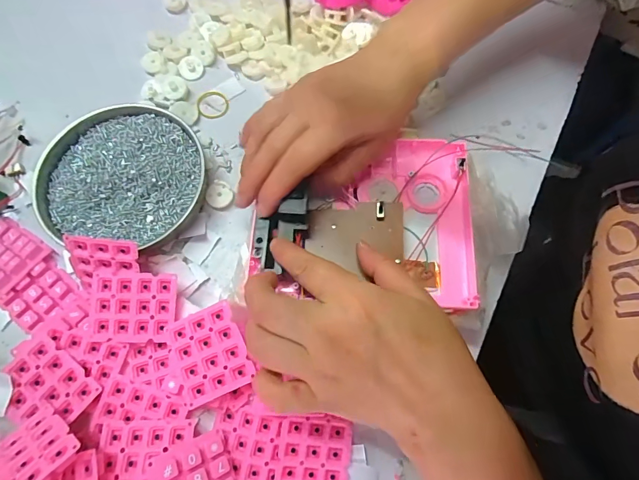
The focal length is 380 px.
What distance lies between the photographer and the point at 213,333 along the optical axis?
26.8 cm

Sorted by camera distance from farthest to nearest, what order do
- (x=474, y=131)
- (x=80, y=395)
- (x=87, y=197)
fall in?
(x=474, y=131) → (x=87, y=197) → (x=80, y=395)

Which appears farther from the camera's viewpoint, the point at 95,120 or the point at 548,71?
the point at 548,71

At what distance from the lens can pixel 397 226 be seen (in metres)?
0.28

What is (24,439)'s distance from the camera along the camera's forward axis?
0.773 ft

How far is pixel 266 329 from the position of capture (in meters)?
0.21

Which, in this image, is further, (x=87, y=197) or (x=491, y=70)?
(x=491, y=70)

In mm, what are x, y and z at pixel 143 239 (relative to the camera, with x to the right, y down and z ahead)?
(-145, -1, 313)

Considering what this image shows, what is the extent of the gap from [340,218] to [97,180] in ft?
0.69

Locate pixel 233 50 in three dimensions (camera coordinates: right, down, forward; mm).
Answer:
(-85, -188, 375)

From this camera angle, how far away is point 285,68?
368 mm

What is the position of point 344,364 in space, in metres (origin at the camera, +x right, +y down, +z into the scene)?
(0.014, 0.067, 0.203)

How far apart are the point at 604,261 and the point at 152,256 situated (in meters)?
0.31

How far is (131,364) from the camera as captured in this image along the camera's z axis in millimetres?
281

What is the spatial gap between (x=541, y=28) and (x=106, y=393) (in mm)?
517

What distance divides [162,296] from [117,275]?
3.6 centimetres

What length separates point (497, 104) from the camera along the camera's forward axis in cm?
37.1

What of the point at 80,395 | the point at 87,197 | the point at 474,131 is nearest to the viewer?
the point at 80,395

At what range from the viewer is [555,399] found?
28.6 centimetres

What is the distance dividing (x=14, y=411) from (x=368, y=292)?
0.25 meters

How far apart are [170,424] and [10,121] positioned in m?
0.31

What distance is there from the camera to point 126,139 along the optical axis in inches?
13.01
